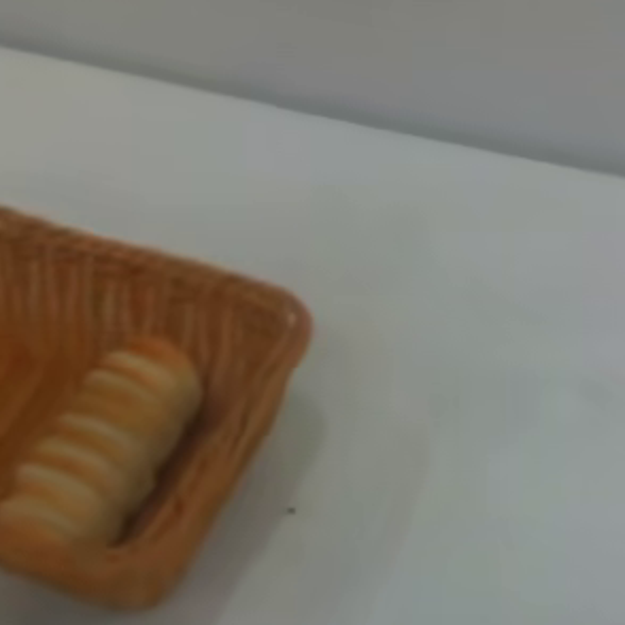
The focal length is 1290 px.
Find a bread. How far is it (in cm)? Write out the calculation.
Position in the image: (79, 481)
Edge pixels: (60, 416), (154, 483)
Apparent size = √((154 - 60)² + (483 - 416)²) = 115 px
Physical size ≈ 5.9 cm
Depth = focal length × physical size / apparent size = 1290 × 5.9 / 115 = 66.2 cm
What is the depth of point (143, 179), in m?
0.88
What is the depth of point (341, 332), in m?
0.78
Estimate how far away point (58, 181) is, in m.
0.89
